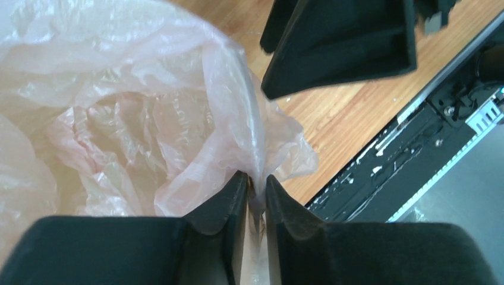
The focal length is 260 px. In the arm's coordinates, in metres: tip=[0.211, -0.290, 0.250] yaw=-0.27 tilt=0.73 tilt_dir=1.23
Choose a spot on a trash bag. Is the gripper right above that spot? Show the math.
Trash bag: at (139, 116)
Where the gripper would land: (255, 177)
Error right in the picture ≈ -0.100 m
Error up in the picture ≈ 0.030 m
Picture right, in the arm's axes = (cos(yaw), sin(yaw)) = (cos(-0.27), sin(-0.27)) = (0.964, -0.267)
Picture up, in the arm's axes = (-sin(yaw), cos(yaw)) = (0.267, 0.964)
Move = error right × picture right + error up × picture up = -0.100 × (0.964, -0.267) + 0.030 × (0.267, 0.964) = (-0.088, 0.056) m
New position = tip + move = (0.211, -0.290) + (-0.088, 0.056) = (0.123, -0.234) m
Length of the move = √((-0.088)² + 0.056²) = 0.104 m
Lined up (within 0.02 m)? 0.104 ≥ 0.02, so no
